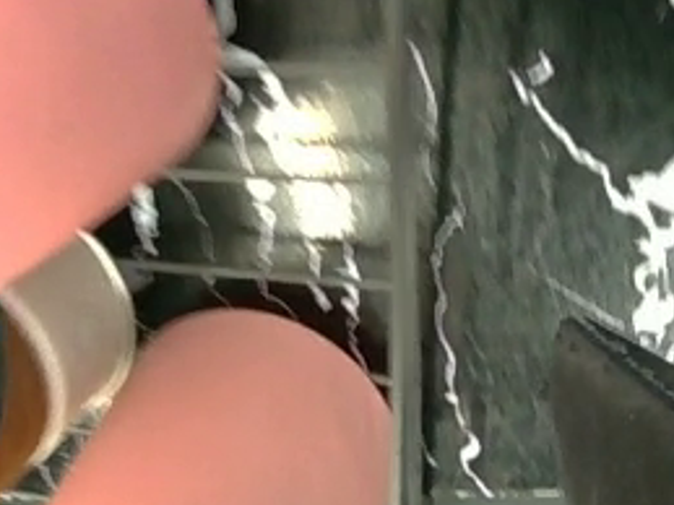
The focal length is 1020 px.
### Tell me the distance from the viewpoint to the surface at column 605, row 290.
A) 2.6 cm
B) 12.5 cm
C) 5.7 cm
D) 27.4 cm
D

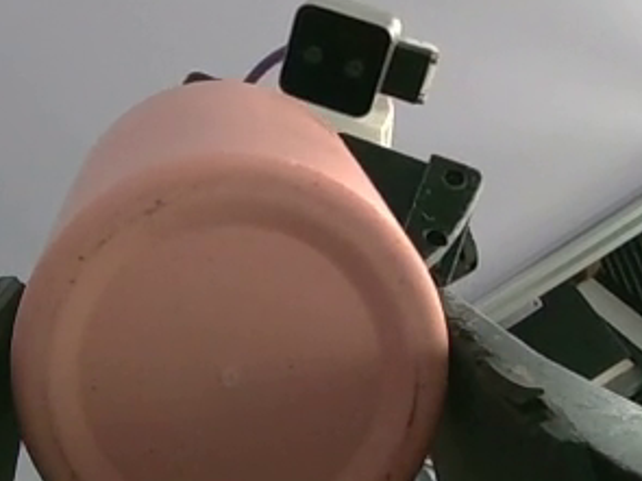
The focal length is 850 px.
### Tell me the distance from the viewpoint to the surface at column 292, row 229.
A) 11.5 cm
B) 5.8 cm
A

